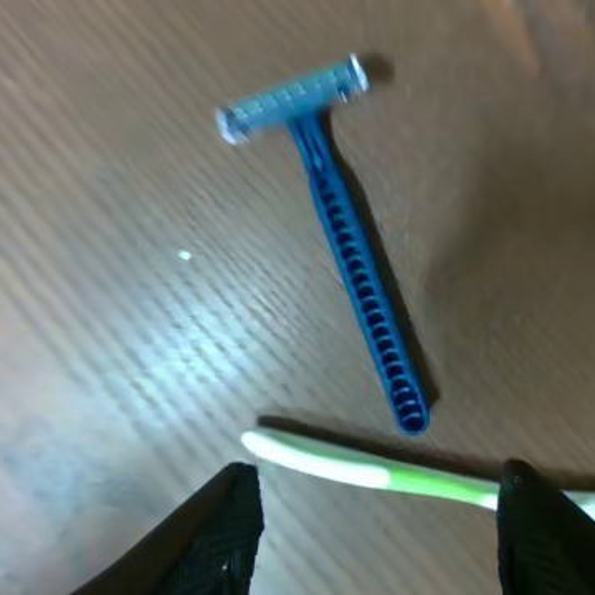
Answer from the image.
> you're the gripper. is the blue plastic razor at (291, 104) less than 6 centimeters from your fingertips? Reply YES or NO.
NO.
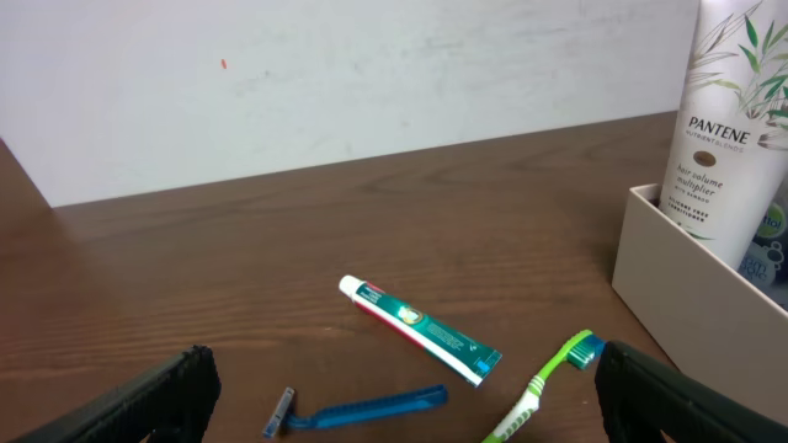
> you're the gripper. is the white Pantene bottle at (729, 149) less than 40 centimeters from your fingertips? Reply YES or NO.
YES.
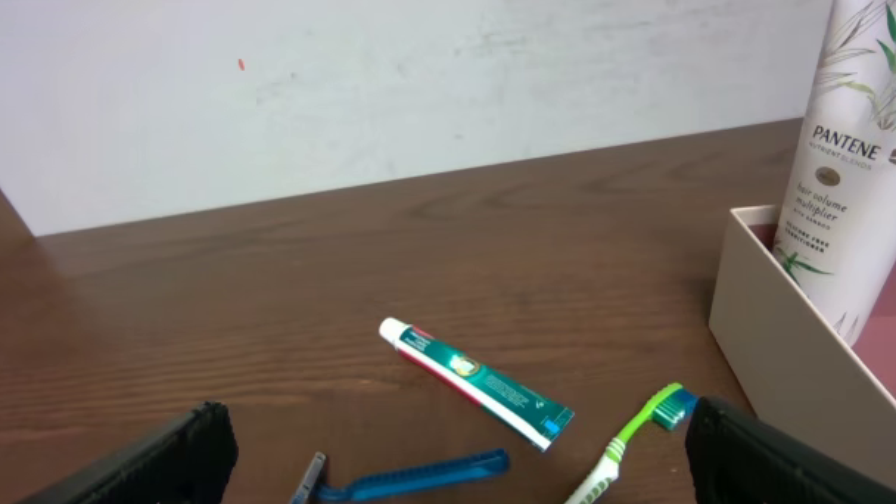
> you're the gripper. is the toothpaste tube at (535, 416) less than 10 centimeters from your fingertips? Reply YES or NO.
NO.
